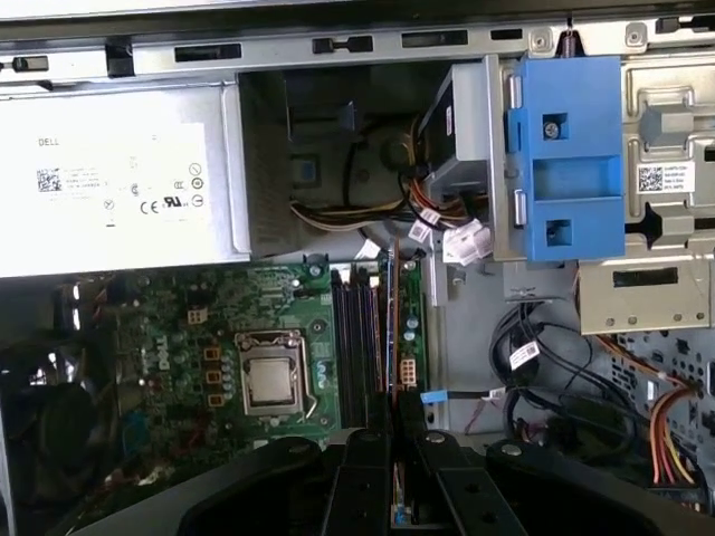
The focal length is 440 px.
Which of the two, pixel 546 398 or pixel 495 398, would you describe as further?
pixel 546 398

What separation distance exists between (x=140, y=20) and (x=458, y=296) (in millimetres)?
274

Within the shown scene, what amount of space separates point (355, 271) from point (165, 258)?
160mm

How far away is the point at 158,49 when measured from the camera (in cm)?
17.8

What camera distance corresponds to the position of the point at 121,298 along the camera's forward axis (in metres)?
0.326

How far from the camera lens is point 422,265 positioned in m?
0.344

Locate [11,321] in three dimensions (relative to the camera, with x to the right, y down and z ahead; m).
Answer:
(-0.187, 0.026, 0.236)

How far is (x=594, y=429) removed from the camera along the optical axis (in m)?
0.324

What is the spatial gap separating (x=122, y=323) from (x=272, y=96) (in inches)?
8.82

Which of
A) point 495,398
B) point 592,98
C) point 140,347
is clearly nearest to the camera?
point 592,98

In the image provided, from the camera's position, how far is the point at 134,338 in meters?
0.341

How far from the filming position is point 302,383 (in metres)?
0.340

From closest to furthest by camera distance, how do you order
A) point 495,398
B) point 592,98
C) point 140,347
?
point 592,98 < point 495,398 < point 140,347

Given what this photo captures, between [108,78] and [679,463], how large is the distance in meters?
0.314

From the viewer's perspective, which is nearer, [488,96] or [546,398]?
[488,96]

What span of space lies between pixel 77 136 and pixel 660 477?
31.7 cm

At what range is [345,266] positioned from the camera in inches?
13.17

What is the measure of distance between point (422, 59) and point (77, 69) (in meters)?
0.141

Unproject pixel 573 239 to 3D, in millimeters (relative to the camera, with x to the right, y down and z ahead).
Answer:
(89, -14, 181)

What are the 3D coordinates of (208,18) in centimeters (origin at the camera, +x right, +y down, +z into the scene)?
(-5.9, -10.1, 17.3)

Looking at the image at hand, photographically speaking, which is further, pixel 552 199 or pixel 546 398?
pixel 546 398

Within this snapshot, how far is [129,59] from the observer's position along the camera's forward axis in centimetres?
17.8

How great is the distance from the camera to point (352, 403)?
33.8 cm
